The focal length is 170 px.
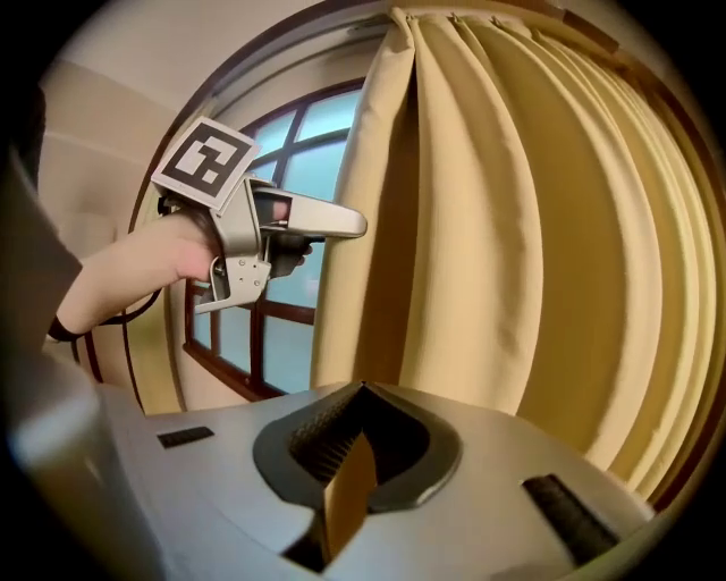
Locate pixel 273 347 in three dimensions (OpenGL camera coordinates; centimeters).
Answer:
(-25.9, -17.2, -43.7)

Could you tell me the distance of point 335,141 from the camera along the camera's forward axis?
39.7 centimetres

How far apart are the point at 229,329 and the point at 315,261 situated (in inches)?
16.99

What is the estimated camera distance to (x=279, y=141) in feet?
1.532

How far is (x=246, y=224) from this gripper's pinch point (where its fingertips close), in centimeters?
12.1

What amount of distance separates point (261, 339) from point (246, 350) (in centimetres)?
9.6

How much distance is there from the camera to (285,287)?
16.90 inches

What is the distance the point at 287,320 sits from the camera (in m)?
0.423

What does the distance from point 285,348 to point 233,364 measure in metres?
0.296

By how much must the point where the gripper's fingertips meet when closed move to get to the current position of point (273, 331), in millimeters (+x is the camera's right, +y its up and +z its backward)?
(-248, -72, -331)

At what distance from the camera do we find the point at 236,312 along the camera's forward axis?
0.491m

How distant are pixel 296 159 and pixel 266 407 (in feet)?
1.996

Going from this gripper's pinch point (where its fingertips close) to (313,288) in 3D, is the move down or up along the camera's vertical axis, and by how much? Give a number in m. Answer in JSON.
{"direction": "up", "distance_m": 0.050}

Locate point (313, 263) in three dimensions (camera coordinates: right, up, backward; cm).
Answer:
(-12.5, 5.8, -40.4)

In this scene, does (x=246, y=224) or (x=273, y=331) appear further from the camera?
(x=273, y=331)

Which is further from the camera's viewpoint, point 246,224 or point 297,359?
point 297,359

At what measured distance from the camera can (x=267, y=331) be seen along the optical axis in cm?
44.5

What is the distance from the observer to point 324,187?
15.77 inches

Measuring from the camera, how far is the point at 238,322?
19.15 inches

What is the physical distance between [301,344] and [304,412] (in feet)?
1.247

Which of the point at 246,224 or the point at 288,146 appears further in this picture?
the point at 288,146

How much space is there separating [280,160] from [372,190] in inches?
20.21

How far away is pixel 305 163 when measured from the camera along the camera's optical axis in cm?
41.9

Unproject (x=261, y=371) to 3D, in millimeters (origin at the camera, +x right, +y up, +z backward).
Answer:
(-319, -260, -448)
